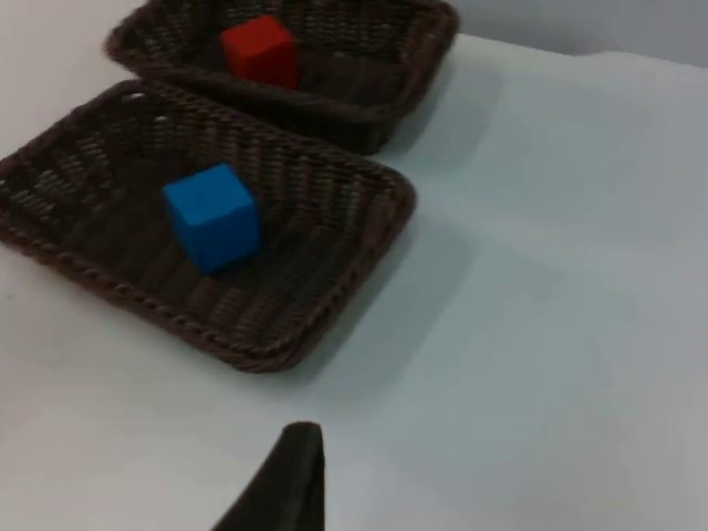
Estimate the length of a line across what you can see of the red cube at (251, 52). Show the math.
Real size ≈ 6.4 cm
Edge pixels: (225, 54), (296, 51)
Size in the image = √((296 - 225)² + (54 - 51)²) = 71 px
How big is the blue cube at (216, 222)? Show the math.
Real size ≈ 6.8 cm
Edge pixels: (197, 173), (232, 261)
Size in the image = √((232 - 197)² + (261 - 173)²) = 95 px
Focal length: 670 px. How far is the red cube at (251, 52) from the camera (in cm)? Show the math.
Depth = focal length · real size / size in the image = 670 · 6.4 / 71 = 60.4 cm
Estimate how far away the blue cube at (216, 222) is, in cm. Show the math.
Depth = focal length · real size / size in the image = 670 · 6.8 / 95 = 48.0 cm
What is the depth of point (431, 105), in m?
0.650
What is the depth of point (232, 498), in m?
0.396
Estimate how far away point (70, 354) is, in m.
0.465
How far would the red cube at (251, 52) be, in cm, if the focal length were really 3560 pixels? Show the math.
Depth = focal length · real size / size in the image = 3560 · 6.4 / 71 = 320.9 cm
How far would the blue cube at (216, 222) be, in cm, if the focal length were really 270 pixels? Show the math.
Depth = focal length · real size / size in the image = 270 · 6.8 / 95 = 19.3 cm
